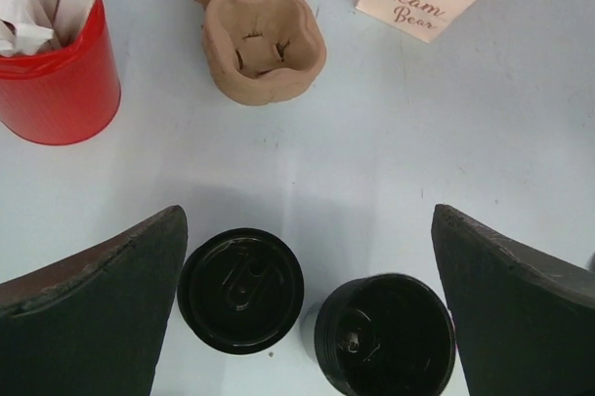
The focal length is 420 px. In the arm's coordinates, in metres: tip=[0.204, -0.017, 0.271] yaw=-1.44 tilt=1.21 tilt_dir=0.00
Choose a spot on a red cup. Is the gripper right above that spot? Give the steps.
Red cup: at (42, 84)
Going straight down, the gripper lands at: (236, 257)
Error right in the image ≈ -0.137 m
Error up in the image ≈ 0.104 m
Image right, in the arm's axes = (cos(yaw), sin(yaw)) = (cos(-1.44), sin(-1.44)) = (0.130, -0.991)
Image up, in the arm's axes = (-sin(yaw), cos(yaw)) = (0.991, 0.130)
Move = error right × image right + error up × image up = -0.137 × (0.130, -0.991) + 0.104 × (0.991, 0.130) = (0.085, 0.149) m
Goal = tip + move = (0.204, -0.017) + (0.085, 0.149) = (0.289, 0.132) m
Distance to move = √(0.085² + 0.149²) = 0.172 m
Lined up (within 0.02 m)? 0.172 ≥ 0.02, so no
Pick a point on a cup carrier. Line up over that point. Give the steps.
Cup carrier: at (254, 25)
Going straight down, the gripper lands at: (236, 257)
Error right in the image ≈ 0.012 m
Error up in the image ≈ 0.232 m
Image right, in the arm's axes = (cos(yaw), sin(yaw)) = (cos(-1.44), sin(-1.44)) = (0.130, -0.991)
Image up, in the arm's axes = (-sin(yaw), cos(yaw)) = (0.991, 0.130)
Move = error right × image right + error up × image up = 0.012 × (0.130, -0.991) + 0.232 × (0.991, 0.130) = (0.231, 0.018) m
Goal = tip + move = (0.204, -0.017) + (0.231, 0.018) = (0.435, 0.001) m
Distance to move = √(0.231² + 0.018²) = 0.232 m
Lined up to begin with (within 0.02 m)? 0.232 ≥ 0.02, so no
